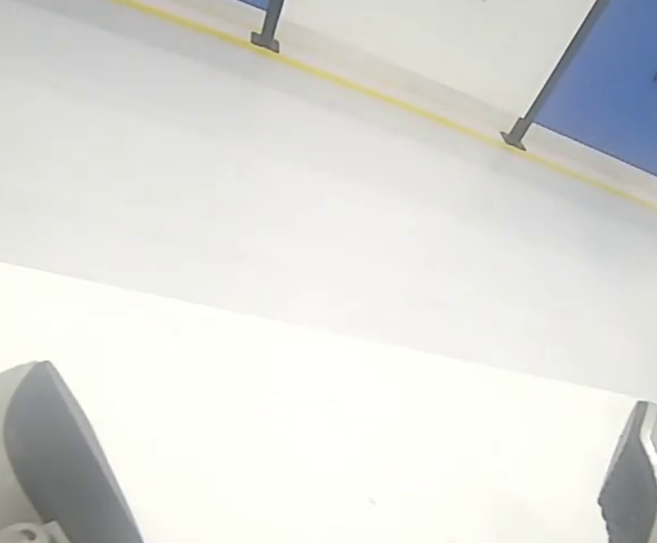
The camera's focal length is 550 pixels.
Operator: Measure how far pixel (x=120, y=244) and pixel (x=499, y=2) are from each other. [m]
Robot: 2.35 meters
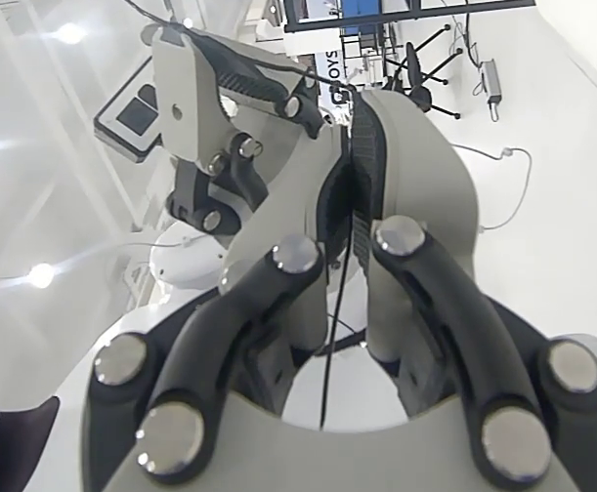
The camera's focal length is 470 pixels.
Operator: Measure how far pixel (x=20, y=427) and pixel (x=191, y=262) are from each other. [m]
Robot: 0.23 meters
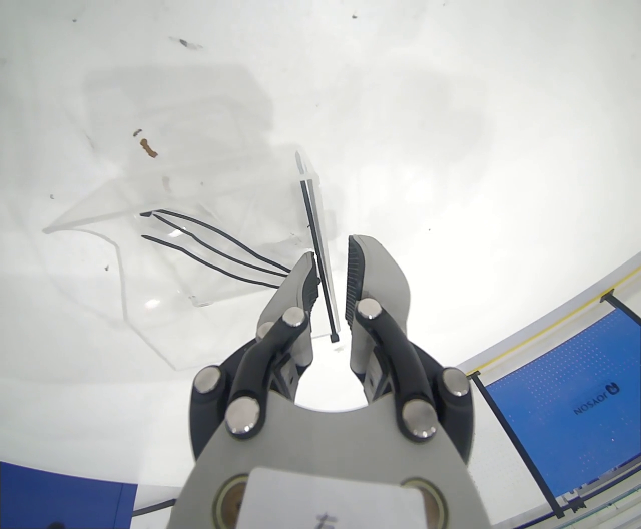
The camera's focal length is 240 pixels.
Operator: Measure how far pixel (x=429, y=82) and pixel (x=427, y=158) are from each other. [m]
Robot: 0.04 meters
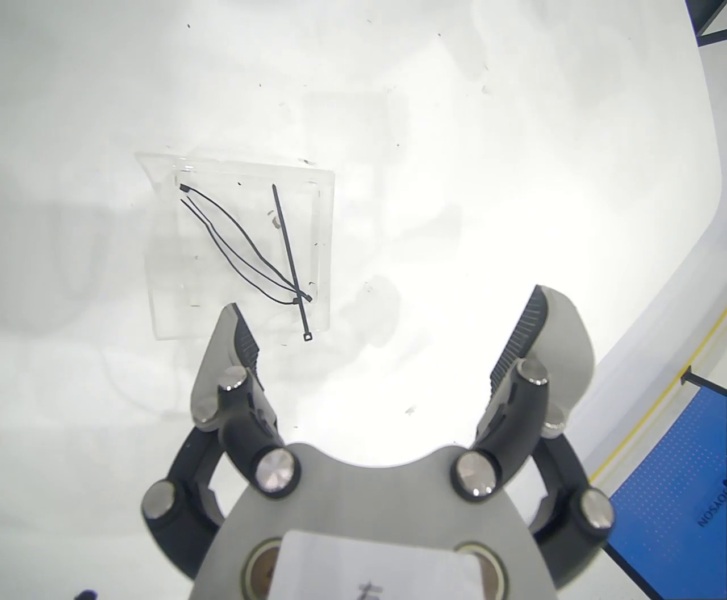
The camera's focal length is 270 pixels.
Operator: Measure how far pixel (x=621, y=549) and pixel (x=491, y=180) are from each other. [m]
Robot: 3.01 meters
